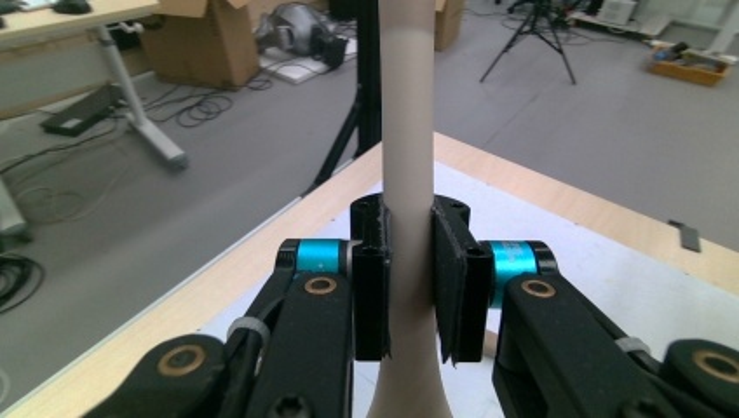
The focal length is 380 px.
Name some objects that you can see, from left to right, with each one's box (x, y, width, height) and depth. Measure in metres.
1. black cable: [0, 254, 45, 60]; 1.175 m
2. white desk: [9, 136, 730, 280]; 0.427 m
3. black plastic part: [85, 334, 140, 84]; 0.063 m
4. cardboard box: [141, 0, 117, 89]; 1.920 m
5. black cable: [145, 89, 89, 40]; 1.940 m
6. black plastic part: [246, 273, 106, 145]; 0.062 m
7. cardboard box: [648, 59, 81, 28]; 2.266 m

